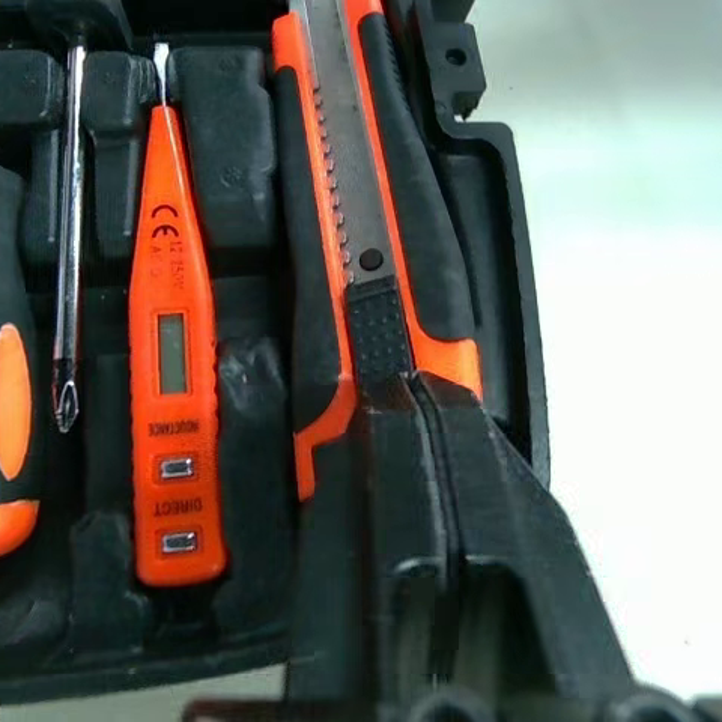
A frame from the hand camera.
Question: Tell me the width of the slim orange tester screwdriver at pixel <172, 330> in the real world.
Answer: 0.6 in

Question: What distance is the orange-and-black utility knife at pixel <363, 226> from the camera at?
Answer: 4.7 in

